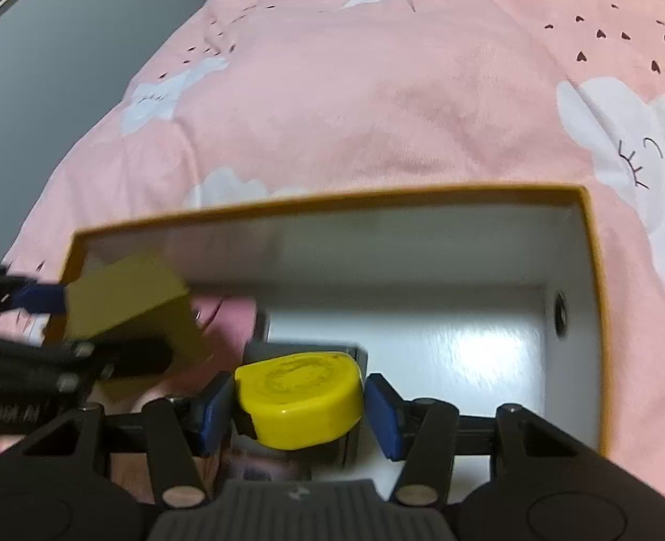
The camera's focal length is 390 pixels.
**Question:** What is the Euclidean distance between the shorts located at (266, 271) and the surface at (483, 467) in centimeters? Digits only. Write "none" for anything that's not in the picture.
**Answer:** none

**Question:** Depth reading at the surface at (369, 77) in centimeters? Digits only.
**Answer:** 27.4

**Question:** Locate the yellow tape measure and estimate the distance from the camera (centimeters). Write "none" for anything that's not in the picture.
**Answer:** (302, 397), 11.8 cm

